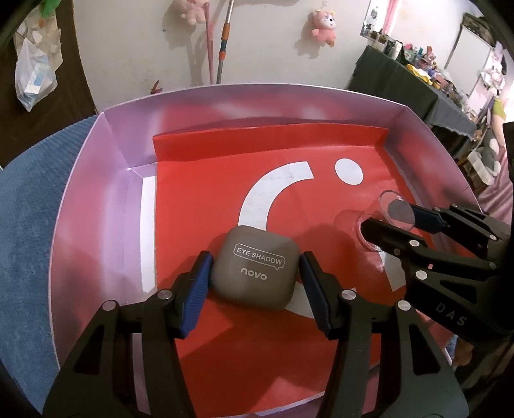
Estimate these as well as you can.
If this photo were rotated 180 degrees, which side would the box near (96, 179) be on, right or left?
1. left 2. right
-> 2. right
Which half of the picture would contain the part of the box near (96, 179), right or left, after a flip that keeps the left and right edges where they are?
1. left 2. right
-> 1. left
